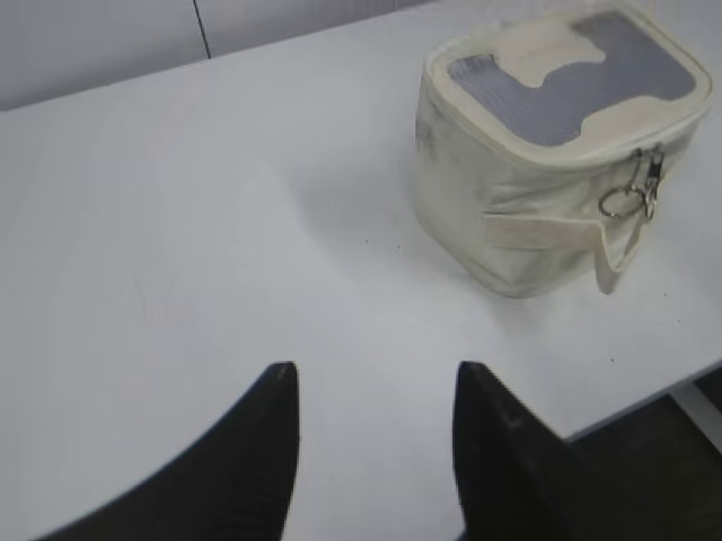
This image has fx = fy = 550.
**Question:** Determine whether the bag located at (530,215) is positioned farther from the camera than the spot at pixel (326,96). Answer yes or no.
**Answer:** no

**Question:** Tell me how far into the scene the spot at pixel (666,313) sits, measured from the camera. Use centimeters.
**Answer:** Close to 42.2 centimeters.

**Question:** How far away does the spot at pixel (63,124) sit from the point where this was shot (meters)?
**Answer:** Around 0.614 meters.

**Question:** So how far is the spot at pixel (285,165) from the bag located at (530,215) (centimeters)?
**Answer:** That's roughly 26.7 centimeters.

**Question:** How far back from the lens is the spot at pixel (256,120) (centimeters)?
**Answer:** Estimated at 60.7 centimeters.

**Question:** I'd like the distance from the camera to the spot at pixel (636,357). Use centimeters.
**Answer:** Looks like 39.8 centimeters.

